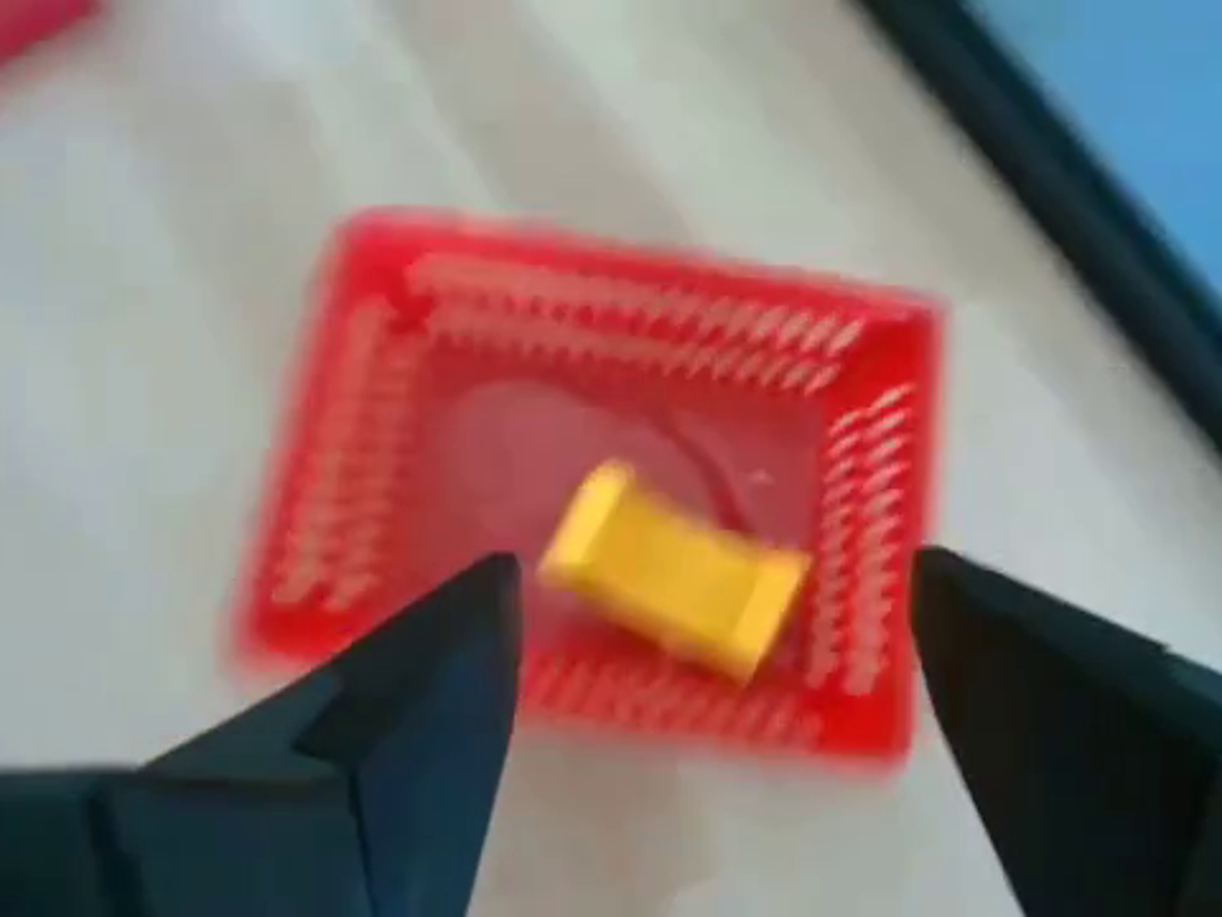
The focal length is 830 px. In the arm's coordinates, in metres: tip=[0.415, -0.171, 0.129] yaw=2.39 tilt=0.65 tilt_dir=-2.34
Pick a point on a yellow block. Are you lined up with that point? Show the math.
Yellow block: at (670, 574)
Going straight down, the gripper lands at: (666, 649)
Gap right in the picture ≈ 0.001 m
Gap up in the picture ≈ 0.018 m
Picture right, in the arm's axes = (cos(yaw), sin(yaw)) = (cos(2.39), sin(2.39)) = (-0.731, 0.683)
Picture up, in the arm's axes = (-sin(yaw), cos(yaw)) = (-0.683, -0.731)
Move = gap right × picture right + gap up × picture up = 0.001 × (-0.731, 0.683) + 0.018 × (-0.683, -0.731) = (-0.013, -0.012) m
Goal = tip + move = (0.415, -0.171) + (-0.013, -0.012) = (0.402, -0.183) m
Distance to move = √((-0.013)² + (-0.012)²) = 0.018 m
Lined up (within 0.02 m)? 0.018 < 0.02, so yes
